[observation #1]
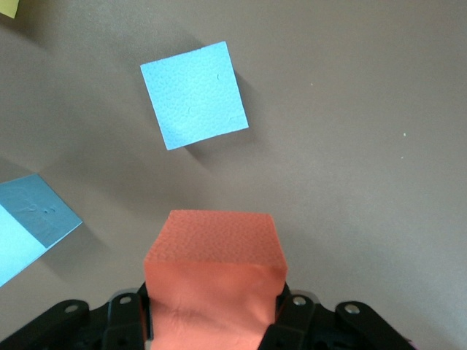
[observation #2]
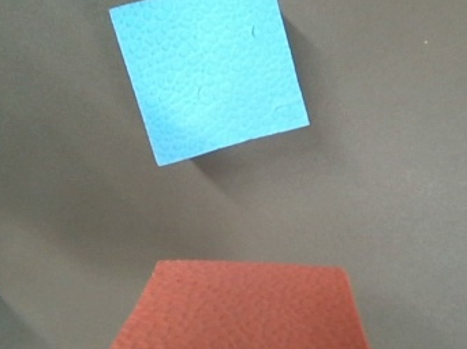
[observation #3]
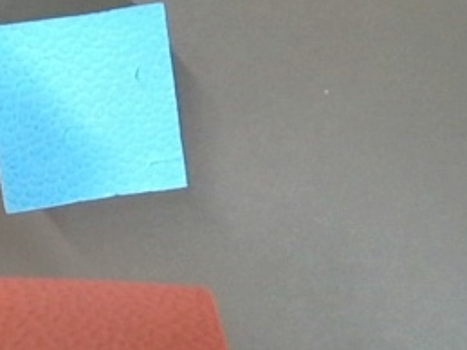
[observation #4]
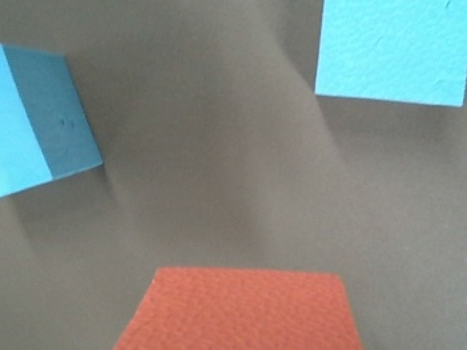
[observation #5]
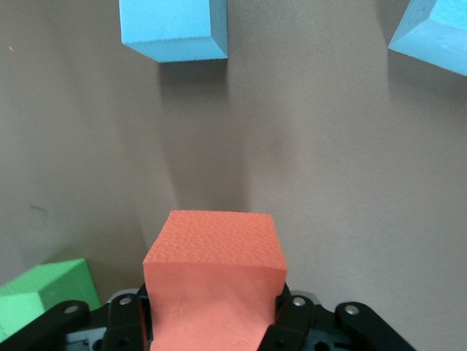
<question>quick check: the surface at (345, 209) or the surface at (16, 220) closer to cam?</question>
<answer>The surface at (345, 209)</answer>
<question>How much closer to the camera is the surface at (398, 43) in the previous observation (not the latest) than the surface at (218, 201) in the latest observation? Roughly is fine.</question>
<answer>0.05 m</answer>
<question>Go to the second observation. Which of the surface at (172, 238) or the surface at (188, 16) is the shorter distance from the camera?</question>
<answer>The surface at (188, 16)</answer>
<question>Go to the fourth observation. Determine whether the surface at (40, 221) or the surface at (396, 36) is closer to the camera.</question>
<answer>The surface at (396, 36)</answer>
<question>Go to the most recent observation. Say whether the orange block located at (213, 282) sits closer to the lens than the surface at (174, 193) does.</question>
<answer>Yes</answer>
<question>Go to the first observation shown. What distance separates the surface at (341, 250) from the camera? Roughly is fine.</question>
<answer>0.29 m</answer>
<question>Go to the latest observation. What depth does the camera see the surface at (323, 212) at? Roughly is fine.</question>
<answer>0.24 m</answer>
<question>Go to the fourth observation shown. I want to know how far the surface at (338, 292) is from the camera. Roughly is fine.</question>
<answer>0.14 m</answer>
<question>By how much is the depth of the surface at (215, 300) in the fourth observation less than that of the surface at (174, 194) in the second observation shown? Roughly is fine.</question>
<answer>0.13 m</answer>
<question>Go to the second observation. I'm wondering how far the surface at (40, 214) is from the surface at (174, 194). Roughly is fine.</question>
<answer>0.07 m</answer>
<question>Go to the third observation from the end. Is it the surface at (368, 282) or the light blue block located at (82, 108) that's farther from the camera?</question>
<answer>The surface at (368, 282)</answer>
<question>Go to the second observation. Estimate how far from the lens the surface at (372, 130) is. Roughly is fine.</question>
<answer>0.26 m</answer>
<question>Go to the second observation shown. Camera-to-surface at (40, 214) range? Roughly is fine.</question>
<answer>0.27 m</answer>
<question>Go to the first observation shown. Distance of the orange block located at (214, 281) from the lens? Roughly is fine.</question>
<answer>0.12 m</answer>
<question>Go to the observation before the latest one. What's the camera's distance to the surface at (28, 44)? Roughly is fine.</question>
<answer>0.29 m</answer>
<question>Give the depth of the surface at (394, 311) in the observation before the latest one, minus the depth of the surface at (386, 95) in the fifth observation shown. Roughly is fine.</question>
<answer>0.06 m</answer>
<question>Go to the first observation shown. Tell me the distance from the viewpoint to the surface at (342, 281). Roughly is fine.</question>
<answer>0.30 m</answer>
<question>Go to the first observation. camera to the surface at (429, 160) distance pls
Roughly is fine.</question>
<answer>0.27 m</answer>
